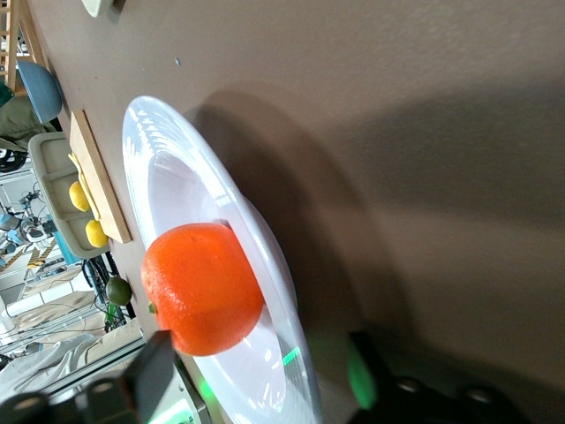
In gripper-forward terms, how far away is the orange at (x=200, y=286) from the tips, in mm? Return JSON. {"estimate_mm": 6}
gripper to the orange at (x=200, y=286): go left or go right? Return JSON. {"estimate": "left"}
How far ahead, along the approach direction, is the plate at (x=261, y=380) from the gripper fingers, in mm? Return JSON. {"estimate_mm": 43}
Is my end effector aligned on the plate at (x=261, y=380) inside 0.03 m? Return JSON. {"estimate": false}
